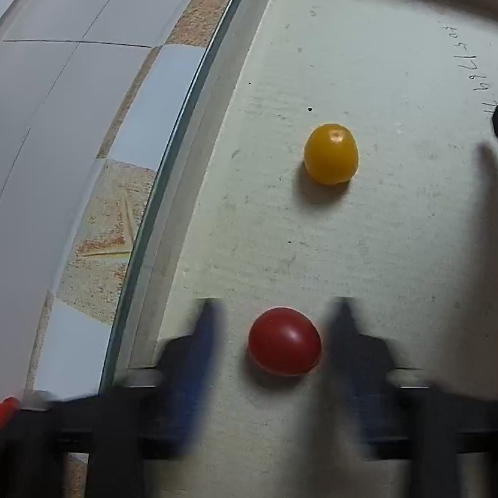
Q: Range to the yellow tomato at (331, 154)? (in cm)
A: Maybe 12.5 cm.
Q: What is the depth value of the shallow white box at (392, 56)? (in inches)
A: Estimated at 6.1 in.
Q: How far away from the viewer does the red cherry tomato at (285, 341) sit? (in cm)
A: It's about 10.8 cm away.
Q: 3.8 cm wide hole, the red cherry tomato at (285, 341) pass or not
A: yes
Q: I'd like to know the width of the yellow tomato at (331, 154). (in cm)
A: That'd be about 2.0 cm.
